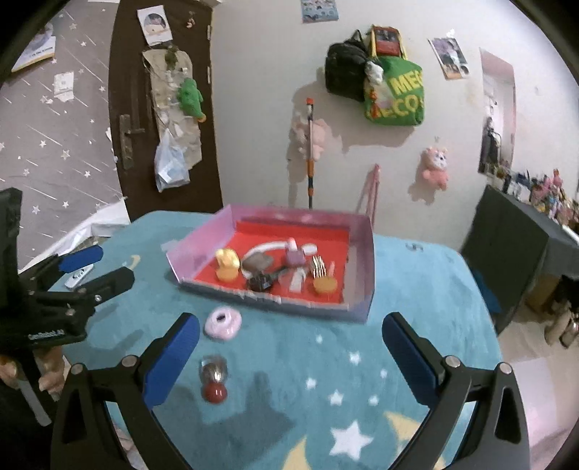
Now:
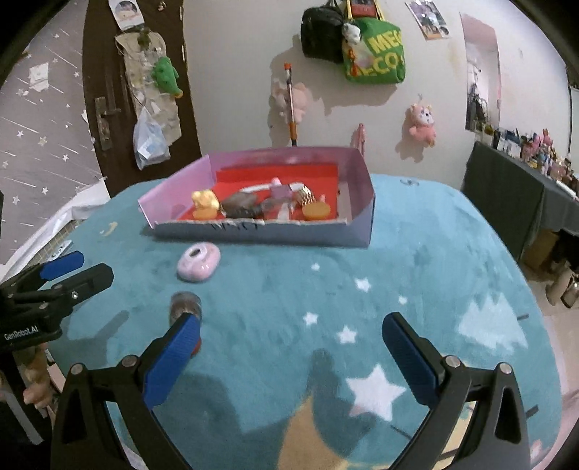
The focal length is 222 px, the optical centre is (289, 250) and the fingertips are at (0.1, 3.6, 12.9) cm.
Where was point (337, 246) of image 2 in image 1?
[339, 320]
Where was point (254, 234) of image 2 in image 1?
[270, 304]
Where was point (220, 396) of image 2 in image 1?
[239, 433]
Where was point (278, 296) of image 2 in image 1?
[287, 362]
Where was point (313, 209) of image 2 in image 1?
[322, 283]
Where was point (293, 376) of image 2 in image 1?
[293, 424]
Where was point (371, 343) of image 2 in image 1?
[352, 405]
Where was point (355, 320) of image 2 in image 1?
[344, 386]
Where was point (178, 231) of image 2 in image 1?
[203, 290]
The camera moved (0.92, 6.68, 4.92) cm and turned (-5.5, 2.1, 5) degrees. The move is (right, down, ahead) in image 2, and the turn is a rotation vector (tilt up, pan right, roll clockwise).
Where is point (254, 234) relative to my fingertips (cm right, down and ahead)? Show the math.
Same point in image 1: (270, 304)
Lens distortion: small
With the camera's turn undone = (270, 304) rotated by (5.5, -2.1, -5) degrees = (266, 284)
Parallax in y = 284 - 234 = 50 px
Pixels from centre = 284 - 250 = 34 px
Depth = (focal length * move down - pixels from centre * move ahead) / parallax = (222 * 6.68 - 34 * 4.92) / 50 = (1482.96 - 167.28) / 50 = 1315.68 / 50 = 26.3 cm
Right of the camera = (x - centre x) * depth / focal length = (254 - 289) * 26.3 / 222 = -4.1 cm
Down from the camera = (y - centre y) * depth / focal length = (234 - 250) * 26.3 / 222 = -1.9 cm
From the fingertips = (right, down, depth) - fingertips = (-4.1, -1.9, 26.3) - (0.1, 3.6, 12.9) = (-4.2, -5.5, 13.4) cm
Is that point where the fingertips would close? no
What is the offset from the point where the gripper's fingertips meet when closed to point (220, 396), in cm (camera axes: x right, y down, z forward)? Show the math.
Same point in image 1: (239, 433)
Lens distortion: large, but it has little effect on this depth
With the camera's turn undone = (239, 433) rotated by (5.5, -2.1, -5) degrees = (249, 405)
Parallax in x = 249 - 220 = 29 px
Pixels from centre = 249 - 289 = -40 px
Depth = (focal length * move right - pixels from centre * move ahead) / parallax = (222 * 0.92 - (-40) * 4.92) / 29 = (204.24 - (-196.8)) / 29 = 401.04 / 29 = 13.8 cm
Right of the camera ~ -5.3 cm
Down from the camera ~ 11.2 cm
From the fingertips = (right, down, depth) - fingertips = (-5.3, 11.2, 13.8) - (0.1, 3.6, 12.9) = (-5.4, 7.6, 0.9) cm
Is that point where the fingertips would close? no
